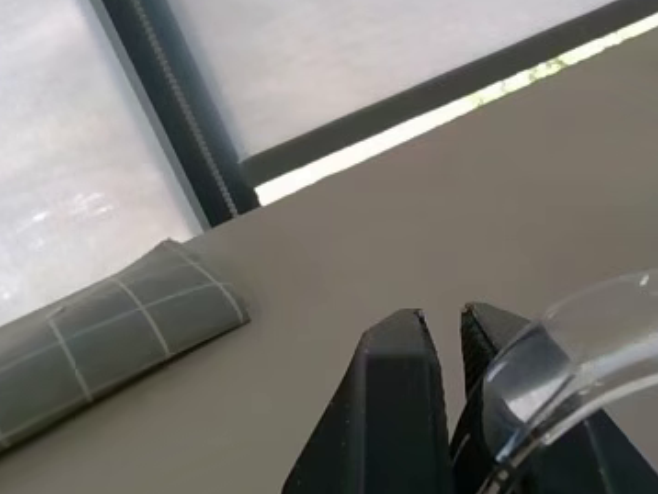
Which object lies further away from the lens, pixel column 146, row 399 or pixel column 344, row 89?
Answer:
Pixel column 344, row 89.
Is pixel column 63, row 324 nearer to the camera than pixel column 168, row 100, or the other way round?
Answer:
Pixel column 63, row 324.
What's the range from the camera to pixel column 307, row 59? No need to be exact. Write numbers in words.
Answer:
Sixty-six centimetres.
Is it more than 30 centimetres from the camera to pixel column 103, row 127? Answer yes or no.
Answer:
Yes.
